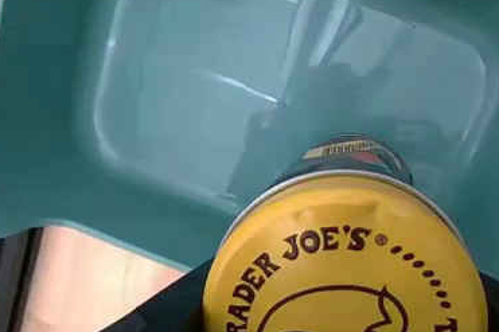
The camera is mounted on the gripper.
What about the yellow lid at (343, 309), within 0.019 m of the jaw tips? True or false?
false
